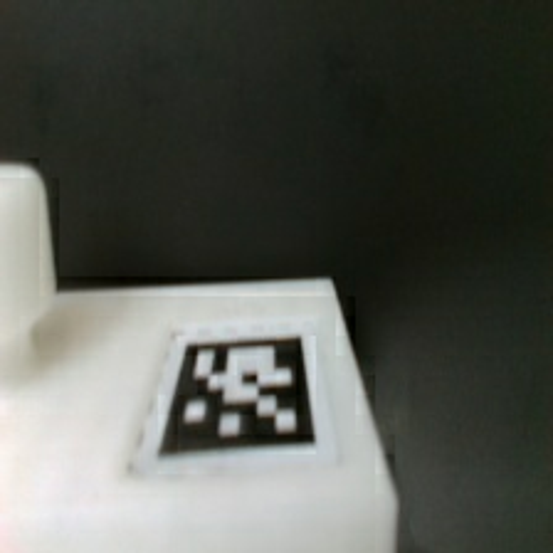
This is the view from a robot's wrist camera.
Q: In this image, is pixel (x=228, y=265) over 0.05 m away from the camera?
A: yes
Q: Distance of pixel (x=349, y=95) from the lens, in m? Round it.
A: approx. 0.08 m
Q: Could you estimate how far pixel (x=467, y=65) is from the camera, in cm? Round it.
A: approx. 8 cm
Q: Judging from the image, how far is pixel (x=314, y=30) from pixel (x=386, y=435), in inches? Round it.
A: approx. 2 in
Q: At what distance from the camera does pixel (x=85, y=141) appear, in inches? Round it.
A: approx. 3 in
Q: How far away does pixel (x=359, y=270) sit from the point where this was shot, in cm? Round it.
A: approx. 9 cm
